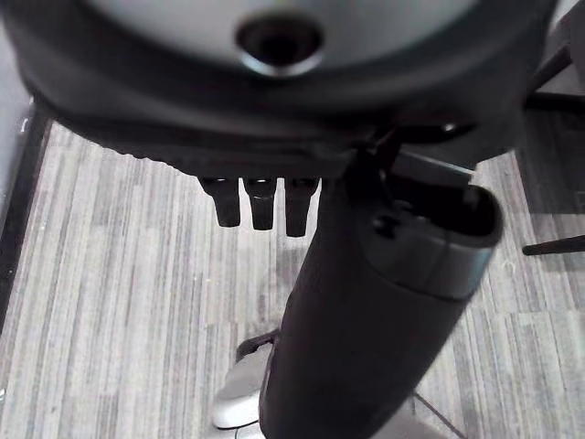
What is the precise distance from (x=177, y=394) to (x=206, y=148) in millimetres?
667

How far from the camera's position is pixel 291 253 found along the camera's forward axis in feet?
2.160

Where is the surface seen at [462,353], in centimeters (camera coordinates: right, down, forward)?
(38.7, 28.0, 62.6)

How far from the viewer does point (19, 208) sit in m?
0.633

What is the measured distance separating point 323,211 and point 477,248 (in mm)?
38

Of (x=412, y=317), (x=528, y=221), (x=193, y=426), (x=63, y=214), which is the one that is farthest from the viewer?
(x=528, y=221)

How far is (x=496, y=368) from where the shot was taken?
623 mm

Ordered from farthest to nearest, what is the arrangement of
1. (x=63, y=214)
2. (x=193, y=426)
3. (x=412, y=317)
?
1. (x=63, y=214)
2. (x=193, y=426)
3. (x=412, y=317)

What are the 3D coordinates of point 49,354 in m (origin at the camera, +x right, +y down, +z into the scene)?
(-0.519, 0.263, 0.575)

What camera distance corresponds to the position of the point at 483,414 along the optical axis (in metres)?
0.598

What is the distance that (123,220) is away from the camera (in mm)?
652

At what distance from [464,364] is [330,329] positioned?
72.0 cm

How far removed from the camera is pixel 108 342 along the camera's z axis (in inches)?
23.16

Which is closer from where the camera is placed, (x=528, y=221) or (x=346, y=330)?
(x=346, y=330)

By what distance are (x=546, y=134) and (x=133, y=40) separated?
1.129 metres

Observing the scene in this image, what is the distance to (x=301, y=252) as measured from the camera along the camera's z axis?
66.1cm

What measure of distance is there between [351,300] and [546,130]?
111.0 cm

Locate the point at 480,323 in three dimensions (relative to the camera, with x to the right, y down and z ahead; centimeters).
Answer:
(44.0, 21.8, 64.5)

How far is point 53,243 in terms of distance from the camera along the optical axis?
0.629m

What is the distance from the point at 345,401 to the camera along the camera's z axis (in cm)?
8.3

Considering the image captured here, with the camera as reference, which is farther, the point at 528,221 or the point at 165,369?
the point at 528,221

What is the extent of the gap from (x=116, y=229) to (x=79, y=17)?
719mm

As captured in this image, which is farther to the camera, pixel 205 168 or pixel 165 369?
pixel 165 369
